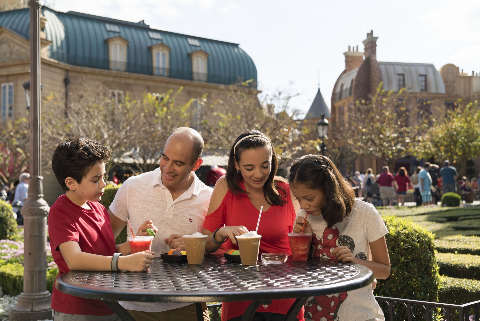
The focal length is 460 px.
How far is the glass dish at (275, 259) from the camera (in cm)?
248.8
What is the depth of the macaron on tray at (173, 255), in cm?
261.1
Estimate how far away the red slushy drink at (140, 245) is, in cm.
243.2
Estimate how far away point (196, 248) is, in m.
2.51
